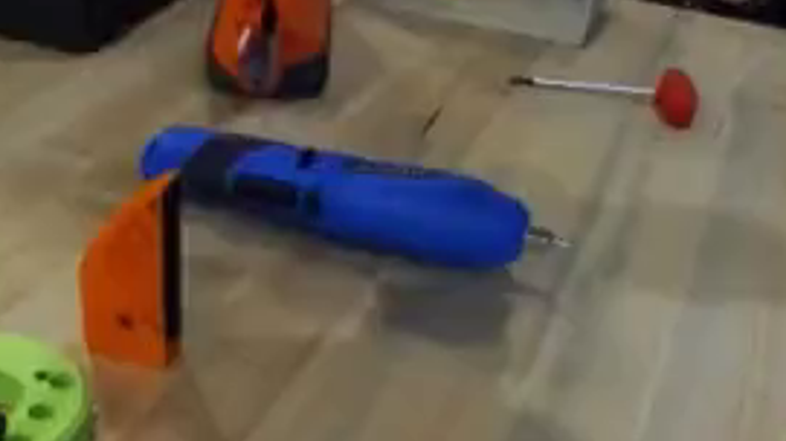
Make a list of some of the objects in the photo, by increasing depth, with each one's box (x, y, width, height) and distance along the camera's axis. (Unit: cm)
orange tool: [78, 174, 105, 194]; 43.8 cm
blue electric screwdriver: [139, 128, 427, 142]; 51.6 cm
orange tool: [510, 67, 189, 61]; 70.0 cm

